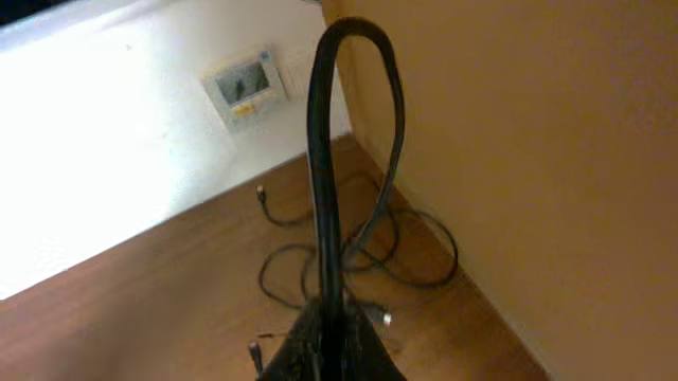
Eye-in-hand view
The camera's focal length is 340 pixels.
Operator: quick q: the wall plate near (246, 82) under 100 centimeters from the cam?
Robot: yes
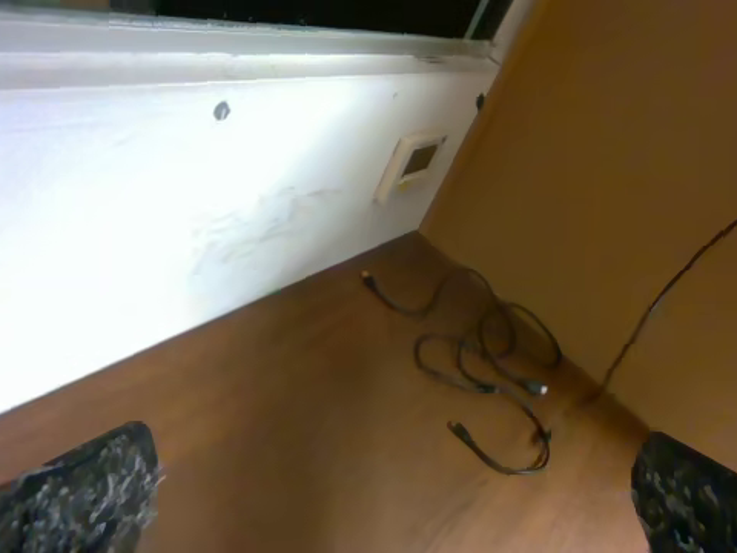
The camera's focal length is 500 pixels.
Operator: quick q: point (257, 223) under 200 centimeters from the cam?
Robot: yes
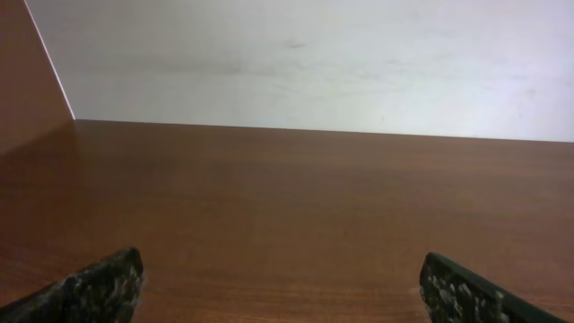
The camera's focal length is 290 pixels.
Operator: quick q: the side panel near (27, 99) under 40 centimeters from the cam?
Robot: no
